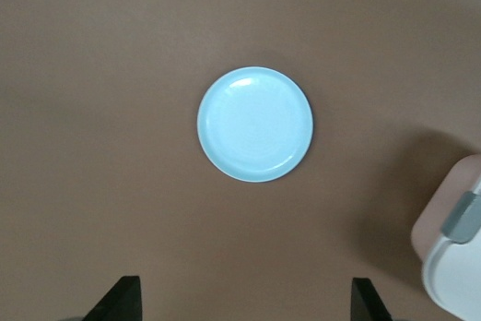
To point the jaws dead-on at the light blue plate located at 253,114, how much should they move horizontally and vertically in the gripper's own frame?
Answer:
1 inch to the left; 4 inches up
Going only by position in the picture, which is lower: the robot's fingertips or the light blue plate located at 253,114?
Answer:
the robot's fingertips
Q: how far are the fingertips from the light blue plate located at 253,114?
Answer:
17 inches
